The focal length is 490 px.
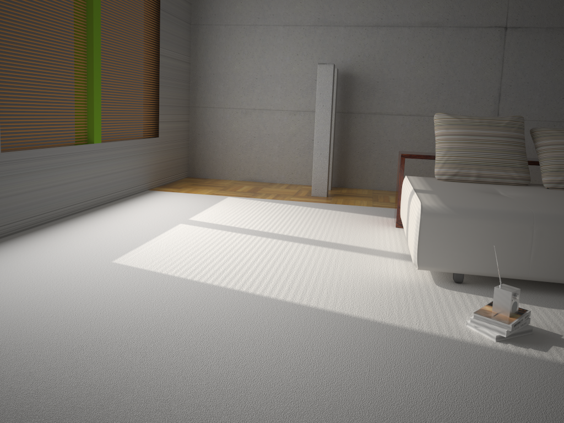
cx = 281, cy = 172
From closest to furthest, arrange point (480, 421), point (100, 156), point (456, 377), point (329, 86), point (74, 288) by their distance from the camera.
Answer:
point (480, 421) → point (456, 377) → point (74, 288) → point (100, 156) → point (329, 86)

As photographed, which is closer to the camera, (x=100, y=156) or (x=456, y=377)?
(x=456, y=377)

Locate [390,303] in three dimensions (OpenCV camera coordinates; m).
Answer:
(0.62, 0.75, 2.78)

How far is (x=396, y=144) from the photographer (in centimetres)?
695

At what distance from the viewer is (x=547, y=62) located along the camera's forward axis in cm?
647

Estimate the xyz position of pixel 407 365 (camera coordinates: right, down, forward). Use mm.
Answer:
(541, 829, 2094)

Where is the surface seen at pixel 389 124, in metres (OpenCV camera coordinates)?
(1.53, -0.69, 6.93)

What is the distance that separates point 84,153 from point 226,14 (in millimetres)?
3411

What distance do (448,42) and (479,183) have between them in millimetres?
3158

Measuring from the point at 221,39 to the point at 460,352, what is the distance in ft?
19.6

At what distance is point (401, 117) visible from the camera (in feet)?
22.6

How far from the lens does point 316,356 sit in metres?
2.14

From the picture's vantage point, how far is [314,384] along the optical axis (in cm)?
192

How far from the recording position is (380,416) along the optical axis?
5.68 ft

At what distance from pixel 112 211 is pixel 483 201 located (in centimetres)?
346

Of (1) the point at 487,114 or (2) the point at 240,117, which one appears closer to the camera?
(1) the point at 487,114

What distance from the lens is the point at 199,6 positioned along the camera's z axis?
7.25m

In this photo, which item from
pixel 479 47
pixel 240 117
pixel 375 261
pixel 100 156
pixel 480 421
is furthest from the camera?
pixel 240 117

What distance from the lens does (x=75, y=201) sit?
470 cm

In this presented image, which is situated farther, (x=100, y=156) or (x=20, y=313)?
(x=100, y=156)

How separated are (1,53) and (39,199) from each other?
123 cm

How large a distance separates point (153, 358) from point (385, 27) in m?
5.85

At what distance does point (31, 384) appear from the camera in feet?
6.02
